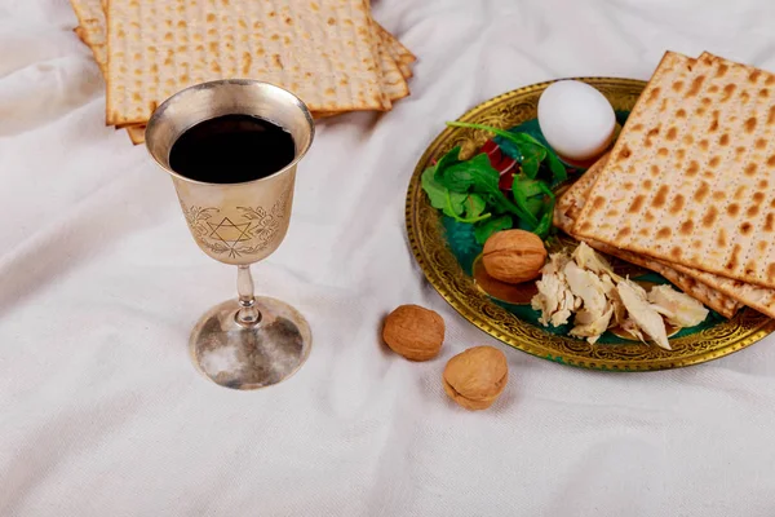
- width (the white boiled egg): 1.8 inches
- the silver goblet end-to-end length: 6.4 inches
- greater camera distance (the silver goblet, the white boiled egg): The white boiled egg
- 3D distance between the cracked walnut shell at (475, 376) and the white boiled egg at (576, 119): 7.8 inches
- estimated width of the cracked walnut shell at (475, 376): 1.5 inches
- distance from camera to the cracked walnut shell at (475, 376): 28.6 inches
- real distance the silver goblet at (239, 233) to the matzah cracker at (667, 272): 10.5 inches
